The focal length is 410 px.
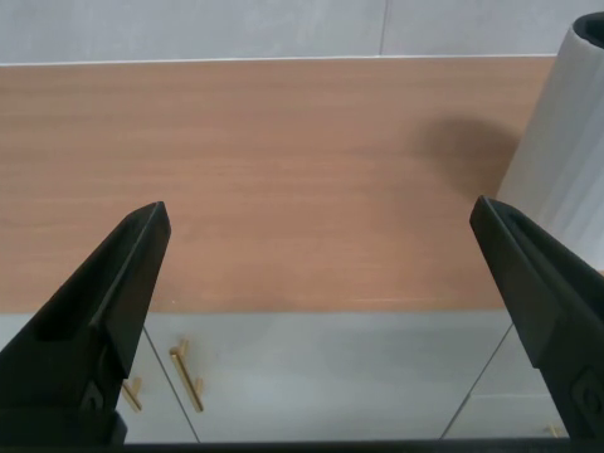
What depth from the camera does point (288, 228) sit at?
44.6cm

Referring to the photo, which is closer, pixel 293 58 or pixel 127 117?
pixel 127 117

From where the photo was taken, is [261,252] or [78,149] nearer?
[261,252]

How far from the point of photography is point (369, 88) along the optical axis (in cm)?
70.6

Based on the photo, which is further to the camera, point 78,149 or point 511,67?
point 511,67

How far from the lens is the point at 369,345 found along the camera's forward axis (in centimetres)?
42.7

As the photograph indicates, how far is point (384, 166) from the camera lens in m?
0.53

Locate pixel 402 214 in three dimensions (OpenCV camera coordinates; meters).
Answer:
(0.110, -0.013, 0.463)

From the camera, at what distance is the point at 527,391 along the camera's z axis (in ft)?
1.77

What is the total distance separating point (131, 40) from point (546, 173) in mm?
752

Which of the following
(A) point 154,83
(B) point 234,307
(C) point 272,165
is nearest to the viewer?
(B) point 234,307

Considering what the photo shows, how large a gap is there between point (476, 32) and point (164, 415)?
0.85 metres

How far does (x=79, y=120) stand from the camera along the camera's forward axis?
0.63m

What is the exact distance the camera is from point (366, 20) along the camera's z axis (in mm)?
766

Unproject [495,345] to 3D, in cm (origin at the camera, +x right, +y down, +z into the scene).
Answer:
(20.4, 12.6, 43.9)

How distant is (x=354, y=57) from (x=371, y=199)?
1.464 ft

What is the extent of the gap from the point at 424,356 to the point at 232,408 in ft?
0.91

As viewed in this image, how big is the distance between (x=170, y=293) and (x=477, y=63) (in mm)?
722

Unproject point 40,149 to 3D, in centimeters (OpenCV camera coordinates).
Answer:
(-36.9, -10.9, 56.7)

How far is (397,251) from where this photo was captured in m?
0.42

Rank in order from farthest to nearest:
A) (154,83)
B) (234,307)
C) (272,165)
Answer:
(154,83)
(272,165)
(234,307)

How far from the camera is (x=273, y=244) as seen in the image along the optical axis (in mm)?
428

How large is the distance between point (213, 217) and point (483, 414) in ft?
1.58
